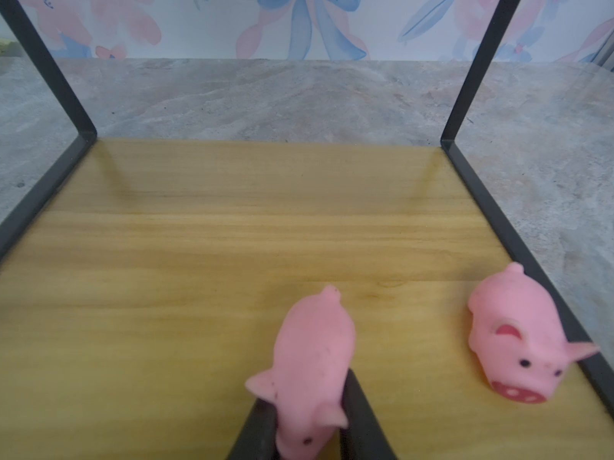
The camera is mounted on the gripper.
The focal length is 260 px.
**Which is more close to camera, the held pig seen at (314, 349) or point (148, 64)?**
The held pig seen at (314, 349).

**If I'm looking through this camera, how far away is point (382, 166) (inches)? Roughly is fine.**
About 8 in.

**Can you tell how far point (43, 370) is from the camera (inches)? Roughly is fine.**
About 4 in.

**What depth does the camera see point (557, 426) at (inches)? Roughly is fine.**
About 4 in.

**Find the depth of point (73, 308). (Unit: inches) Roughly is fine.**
About 5 in.

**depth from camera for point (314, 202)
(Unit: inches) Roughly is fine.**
About 7 in.

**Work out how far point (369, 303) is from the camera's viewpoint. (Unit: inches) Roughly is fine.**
About 5 in.

